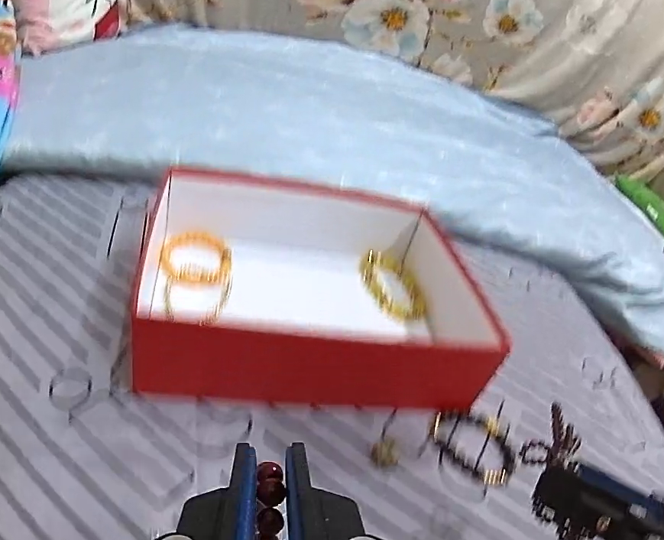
From where the picture was taken, the point at (500, 186) is about 68 cm away.
The point at (455, 97) lies at roughly 113 cm from the camera.
The camera sees the point at (588, 431) at a depth of 33 cm.
